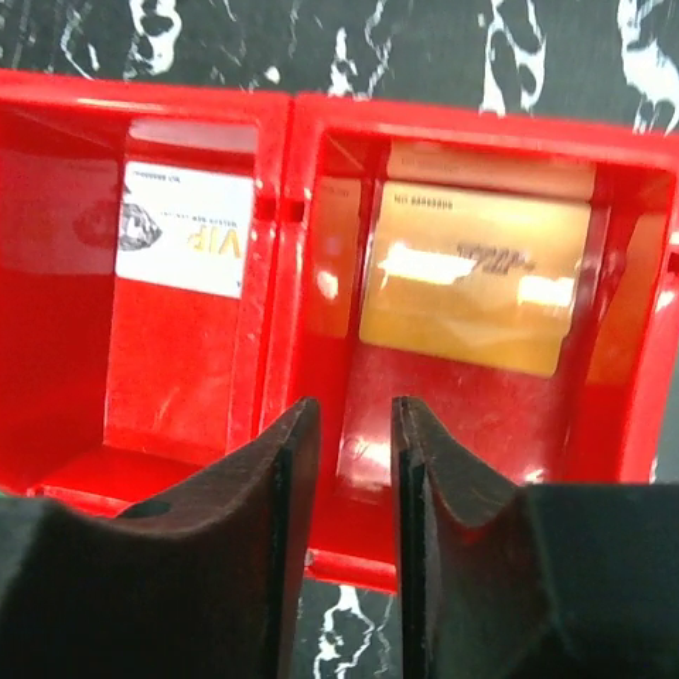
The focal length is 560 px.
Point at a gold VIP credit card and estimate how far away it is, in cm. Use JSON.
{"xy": [473, 269], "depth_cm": 23.3}
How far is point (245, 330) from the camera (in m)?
0.176
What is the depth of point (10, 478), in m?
0.224
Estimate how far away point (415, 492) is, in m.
0.091
